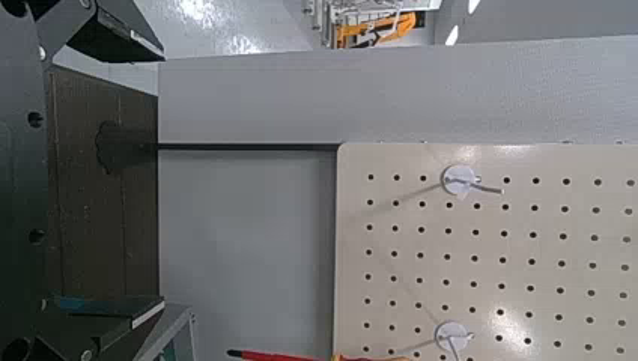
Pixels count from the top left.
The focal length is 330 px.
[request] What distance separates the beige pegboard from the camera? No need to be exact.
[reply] 34 centimetres
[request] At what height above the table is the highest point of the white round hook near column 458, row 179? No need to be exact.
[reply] 3 centimetres
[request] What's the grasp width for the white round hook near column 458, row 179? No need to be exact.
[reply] 3 centimetres
